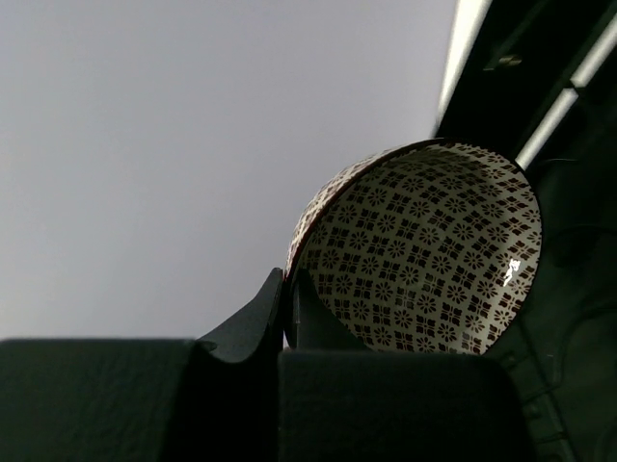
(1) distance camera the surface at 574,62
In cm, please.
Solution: 14.9 centimeters
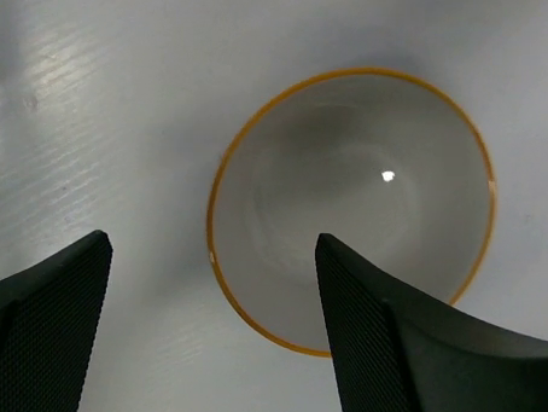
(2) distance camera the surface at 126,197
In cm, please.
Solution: 21.2 centimeters
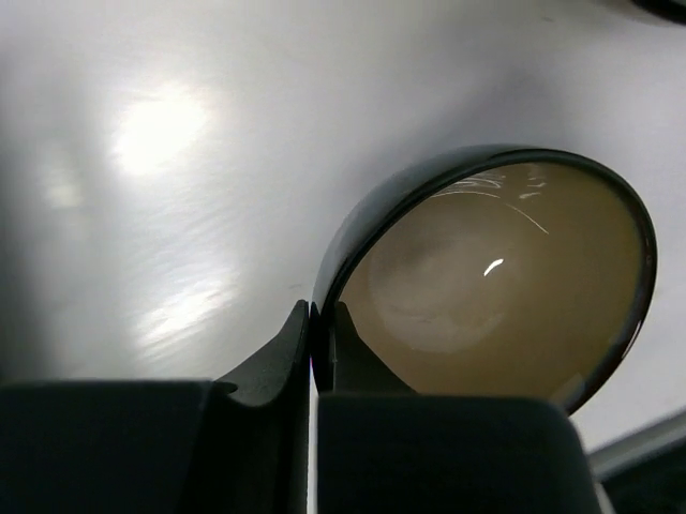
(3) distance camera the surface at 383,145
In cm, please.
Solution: 19.0 centimeters
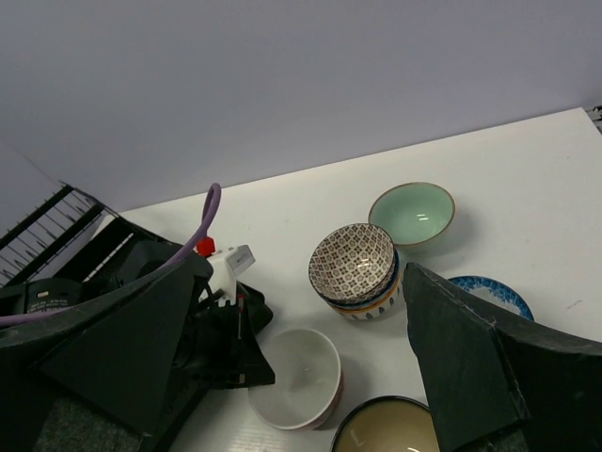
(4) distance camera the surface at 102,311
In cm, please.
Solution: 9.1 centimeters
